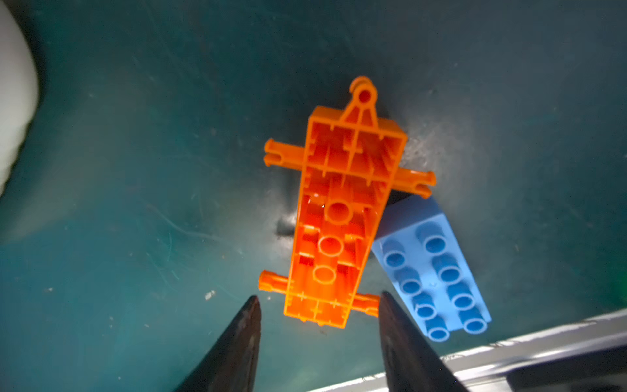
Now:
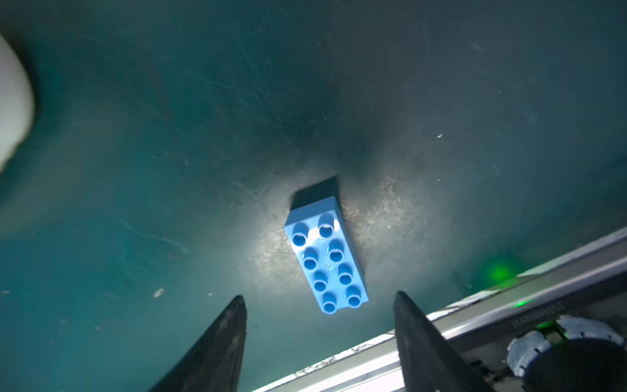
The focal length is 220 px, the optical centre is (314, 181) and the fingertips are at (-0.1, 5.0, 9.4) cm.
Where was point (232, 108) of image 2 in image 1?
[306, 57]
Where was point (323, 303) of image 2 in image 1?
[429, 329]
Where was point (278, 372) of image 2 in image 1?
[345, 376]
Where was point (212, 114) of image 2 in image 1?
[276, 69]
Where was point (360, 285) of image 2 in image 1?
[479, 306]
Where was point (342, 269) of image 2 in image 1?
[457, 288]
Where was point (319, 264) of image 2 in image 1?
[424, 285]
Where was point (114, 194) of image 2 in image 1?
[149, 184]
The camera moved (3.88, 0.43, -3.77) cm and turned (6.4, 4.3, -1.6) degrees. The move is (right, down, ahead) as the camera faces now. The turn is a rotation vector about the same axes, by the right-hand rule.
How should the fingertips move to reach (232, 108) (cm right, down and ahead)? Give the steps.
Same point in image 1: (306, 57)
Lens distortion: small
Corrected for the turn = (306, 57) rotated by (-6.4, -4.3, 1.6) degrees = (293, 87)
Shift in x = 293 - 232 = 61 px
Pixels from centre = 293 - 314 = -21 px
Depth = (focal length · move right - pixels from centre · move ahead) / shift = (220 · 3.88 - (-21) · (-3.77)) / 61 = (853.6 - 79.17) / 61 = 774.43 / 61 = 12.7 cm
Right of the camera ≈ -4.8 cm
Down from the camera ≈ -3.9 cm
From the fingertips = (right, down, depth) - fingertips = (-4.8, -3.9, 12.7) - (-0.1, 5.0, 9.4) = (-4.7, -8.9, 3.3) cm
Between the fingers? no
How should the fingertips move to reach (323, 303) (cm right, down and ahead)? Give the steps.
Same point in image 1: (429, 329)
Lens distortion: small
Corrected for the turn = (429, 329) rotated by (-6.4, -4.3, 1.6) degrees = (413, 364)
Shift in x = 413 - 323 = 90 px
Pixels from centre = 413 - 314 = 99 px
Depth = (focal length · move right - pixels from centre · move ahead) / shift = (220 · 3.88 - 99 · (-3.77)) / 90 = (853.6 - (-373.23)) / 90 = 1226.83 / 90 = 13.6 cm
Right of the camera ≈ 0.6 cm
Down from the camera ≈ 7.0 cm
From the fingertips = (right, down, depth) - fingertips = (0.6, 7.0, 13.6) - (-0.1, 5.0, 9.4) = (0.7, 2.0, 4.2) cm
Between the fingers? no
